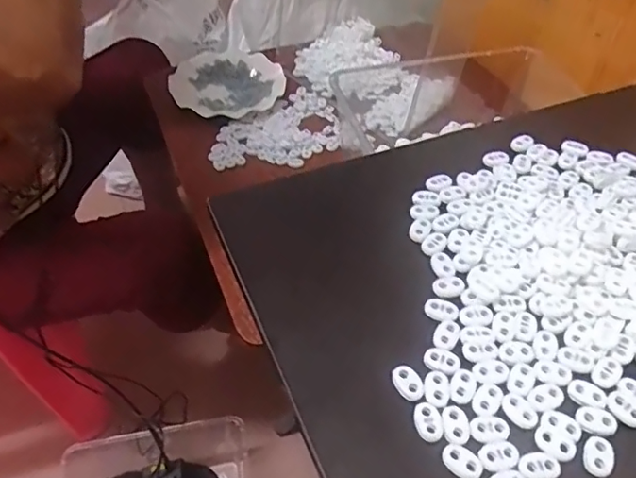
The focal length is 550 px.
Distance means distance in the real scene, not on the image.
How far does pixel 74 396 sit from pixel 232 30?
3.097 ft

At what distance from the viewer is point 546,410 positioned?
0.324 m

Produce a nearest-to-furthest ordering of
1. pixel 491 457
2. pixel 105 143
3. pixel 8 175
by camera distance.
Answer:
pixel 491 457 → pixel 8 175 → pixel 105 143

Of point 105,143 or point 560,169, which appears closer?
point 560,169

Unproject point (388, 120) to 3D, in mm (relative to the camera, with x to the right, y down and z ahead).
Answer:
(111, -186, 860)

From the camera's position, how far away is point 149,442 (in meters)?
1.046

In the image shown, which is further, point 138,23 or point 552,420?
point 138,23

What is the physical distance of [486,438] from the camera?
0.313 metres

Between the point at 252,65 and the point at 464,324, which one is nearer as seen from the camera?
the point at 464,324

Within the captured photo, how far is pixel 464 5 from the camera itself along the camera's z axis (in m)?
0.833

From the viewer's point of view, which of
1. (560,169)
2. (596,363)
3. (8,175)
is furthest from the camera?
(8,175)

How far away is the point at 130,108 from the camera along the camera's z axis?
114.8cm

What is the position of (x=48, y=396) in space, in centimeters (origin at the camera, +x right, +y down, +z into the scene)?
(-55.5, 32.4, 112.7)

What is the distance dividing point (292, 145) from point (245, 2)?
2.023 feet

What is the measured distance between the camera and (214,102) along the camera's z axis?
2.889ft

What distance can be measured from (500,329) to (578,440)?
79mm

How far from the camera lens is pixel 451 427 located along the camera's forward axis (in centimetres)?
31.6

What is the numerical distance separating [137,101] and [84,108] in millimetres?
158

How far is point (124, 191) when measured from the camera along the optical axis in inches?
60.26

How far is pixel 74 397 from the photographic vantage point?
1.149 m

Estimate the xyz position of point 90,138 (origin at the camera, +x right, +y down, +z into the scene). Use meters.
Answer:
(-0.448, -0.198, 1.075)

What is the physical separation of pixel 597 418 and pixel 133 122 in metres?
1.081

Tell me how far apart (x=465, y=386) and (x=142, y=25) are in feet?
3.696
